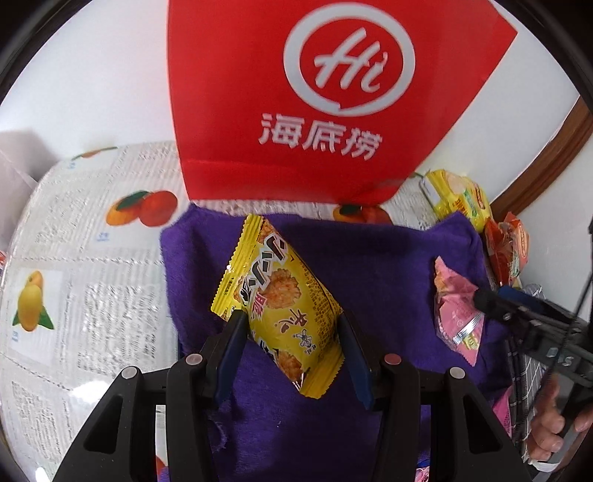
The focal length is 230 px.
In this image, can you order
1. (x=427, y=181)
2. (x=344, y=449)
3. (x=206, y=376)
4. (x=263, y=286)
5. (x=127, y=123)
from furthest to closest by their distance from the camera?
(x=427, y=181) > (x=127, y=123) > (x=344, y=449) > (x=263, y=286) > (x=206, y=376)

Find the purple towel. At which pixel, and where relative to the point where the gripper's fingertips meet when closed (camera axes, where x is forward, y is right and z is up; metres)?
(378, 259), offset (0.076, 0.082, 0.033)

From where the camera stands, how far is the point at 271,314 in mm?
96

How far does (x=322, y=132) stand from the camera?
0.489 feet

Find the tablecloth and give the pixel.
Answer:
[74,259]

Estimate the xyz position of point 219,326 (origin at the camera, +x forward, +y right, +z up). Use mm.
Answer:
(151, -52, -49)

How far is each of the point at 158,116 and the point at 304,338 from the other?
0.294m

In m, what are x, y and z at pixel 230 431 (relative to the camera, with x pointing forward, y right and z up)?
(0.116, -0.042, -0.116)

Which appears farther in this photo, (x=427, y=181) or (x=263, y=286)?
(x=427, y=181)

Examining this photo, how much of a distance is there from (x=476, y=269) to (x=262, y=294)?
0.893 feet

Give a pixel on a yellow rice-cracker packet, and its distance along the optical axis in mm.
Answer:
(282, 303), 96 mm

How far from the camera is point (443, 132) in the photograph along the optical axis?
0.471ft

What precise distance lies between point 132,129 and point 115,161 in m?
0.049

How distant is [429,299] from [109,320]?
301 millimetres

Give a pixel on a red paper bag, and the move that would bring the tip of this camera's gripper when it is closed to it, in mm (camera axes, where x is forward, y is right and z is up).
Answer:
[315,92], offset (-13, 15, 140)

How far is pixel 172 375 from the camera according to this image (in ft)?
0.199

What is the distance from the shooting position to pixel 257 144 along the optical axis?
15.6 cm

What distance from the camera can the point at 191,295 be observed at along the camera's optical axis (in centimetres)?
13.2

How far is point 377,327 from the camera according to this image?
0.593ft

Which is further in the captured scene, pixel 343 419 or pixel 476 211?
pixel 476 211

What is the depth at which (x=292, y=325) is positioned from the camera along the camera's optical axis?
0.305 ft
